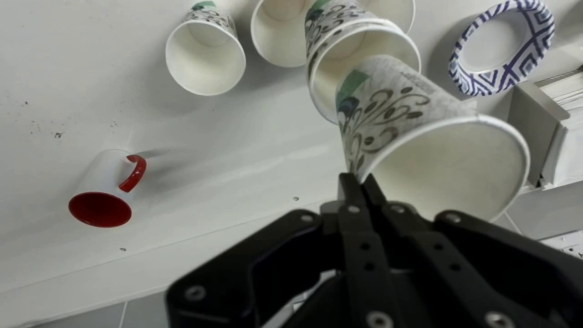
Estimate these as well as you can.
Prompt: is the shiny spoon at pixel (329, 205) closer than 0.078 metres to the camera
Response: I don't see a shiny spoon.

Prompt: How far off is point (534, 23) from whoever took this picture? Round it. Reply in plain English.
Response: Seen from the camera, point (534, 23) lies at a depth of 0.49 metres.

